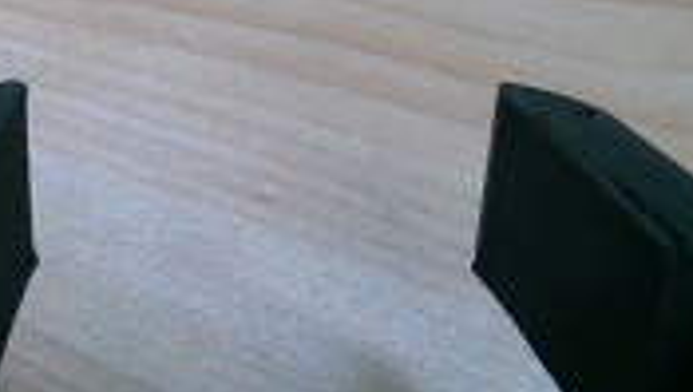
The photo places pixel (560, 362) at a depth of 9.1 cm.
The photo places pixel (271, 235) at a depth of 13.5 cm.
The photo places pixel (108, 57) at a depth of 14.7 cm.
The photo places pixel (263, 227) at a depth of 13.6 cm.
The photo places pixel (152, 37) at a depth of 15.1 cm.
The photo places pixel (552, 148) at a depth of 9.0 cm.
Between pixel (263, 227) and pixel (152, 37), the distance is 4.3 cm.
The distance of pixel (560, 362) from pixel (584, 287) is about 0.9 cm.
